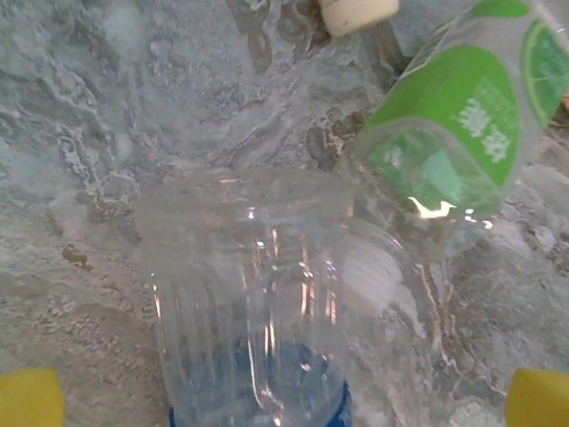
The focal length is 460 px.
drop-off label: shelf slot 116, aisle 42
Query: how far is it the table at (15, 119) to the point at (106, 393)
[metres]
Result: 0.10
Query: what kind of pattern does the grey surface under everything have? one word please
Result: marbled
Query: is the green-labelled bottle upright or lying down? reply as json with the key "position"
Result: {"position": "lying down"}
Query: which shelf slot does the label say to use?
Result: the label says to use shelf slot 116.
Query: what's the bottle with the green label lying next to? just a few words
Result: a clear ribbed plastic container
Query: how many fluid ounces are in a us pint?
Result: there are 16 us fluid ounces in a us pint.
